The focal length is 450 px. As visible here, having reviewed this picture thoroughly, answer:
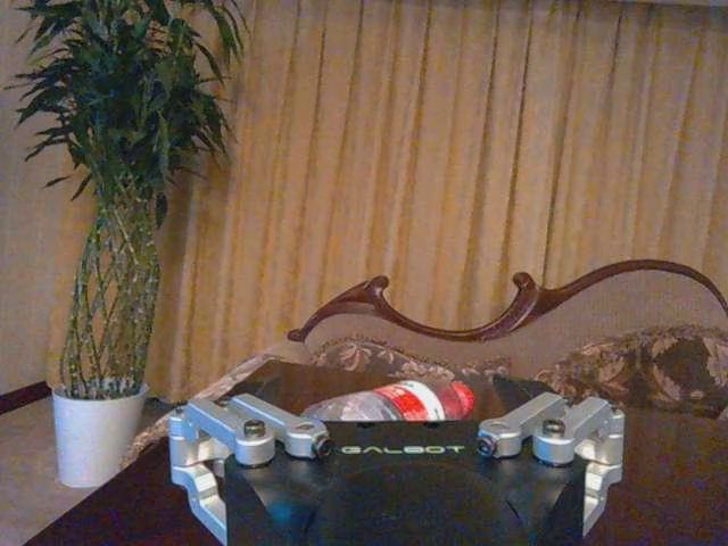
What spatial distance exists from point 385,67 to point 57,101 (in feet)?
4.710

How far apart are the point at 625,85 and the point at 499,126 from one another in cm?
65.3

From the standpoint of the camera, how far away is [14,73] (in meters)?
1.995

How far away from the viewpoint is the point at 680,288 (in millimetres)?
1671

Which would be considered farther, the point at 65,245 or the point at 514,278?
the point at 65,245

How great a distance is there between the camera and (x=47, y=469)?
1.732m

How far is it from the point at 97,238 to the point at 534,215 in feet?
6.232

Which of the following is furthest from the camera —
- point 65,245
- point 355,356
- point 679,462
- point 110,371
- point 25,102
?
point 65,245

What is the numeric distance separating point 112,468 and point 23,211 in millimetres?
1360

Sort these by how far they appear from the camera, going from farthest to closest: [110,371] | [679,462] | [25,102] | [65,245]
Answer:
[65,245]
[25,102]
[110,371]
[679,462]

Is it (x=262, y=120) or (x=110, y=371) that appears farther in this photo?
(x=262, y=120)

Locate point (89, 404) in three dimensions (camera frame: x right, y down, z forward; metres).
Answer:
(-0.998, 0.454, 1.595)

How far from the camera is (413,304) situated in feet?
7.459

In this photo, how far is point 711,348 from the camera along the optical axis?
4.660 ft

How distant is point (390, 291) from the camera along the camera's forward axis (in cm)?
226.9

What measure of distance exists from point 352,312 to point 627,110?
170.9 cm

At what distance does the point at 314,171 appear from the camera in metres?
2.295

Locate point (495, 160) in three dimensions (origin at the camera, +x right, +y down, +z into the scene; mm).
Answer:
(633, -578, 2200)

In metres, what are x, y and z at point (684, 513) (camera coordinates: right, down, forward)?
(0.238, 0.177, 0.334)

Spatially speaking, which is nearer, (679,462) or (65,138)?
(679,462)

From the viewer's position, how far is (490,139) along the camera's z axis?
220.6cm

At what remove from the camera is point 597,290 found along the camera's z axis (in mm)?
1708

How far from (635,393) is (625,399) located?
0.042 m
